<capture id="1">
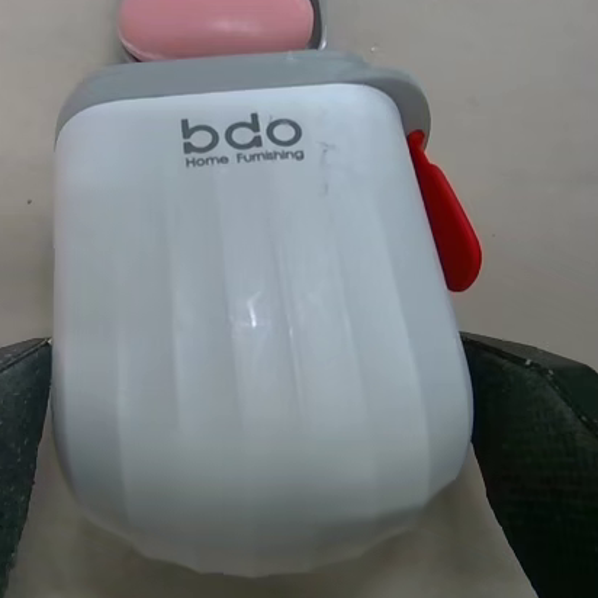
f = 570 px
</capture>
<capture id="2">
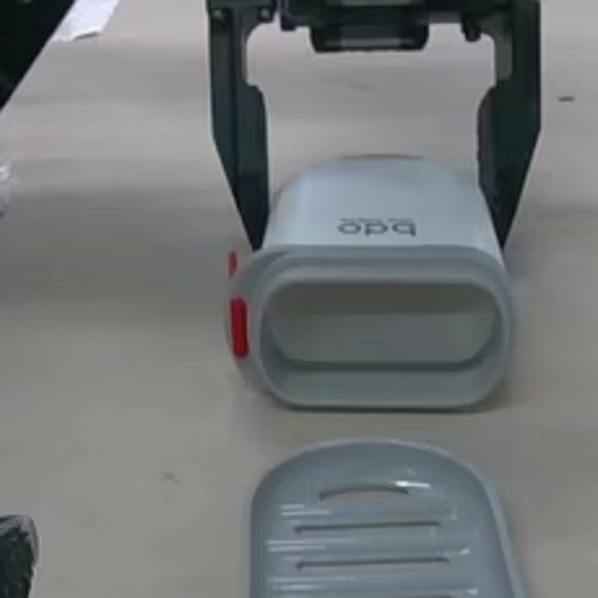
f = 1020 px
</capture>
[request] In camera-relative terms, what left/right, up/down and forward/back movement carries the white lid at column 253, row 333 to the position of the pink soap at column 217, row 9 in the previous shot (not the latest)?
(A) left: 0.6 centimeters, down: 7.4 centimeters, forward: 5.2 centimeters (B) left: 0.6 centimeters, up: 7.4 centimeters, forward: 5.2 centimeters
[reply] (B)
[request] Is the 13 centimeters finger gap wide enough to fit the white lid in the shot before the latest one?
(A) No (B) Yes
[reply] (B)
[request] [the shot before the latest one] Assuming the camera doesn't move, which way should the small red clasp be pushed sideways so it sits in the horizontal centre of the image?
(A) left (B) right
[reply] (A)
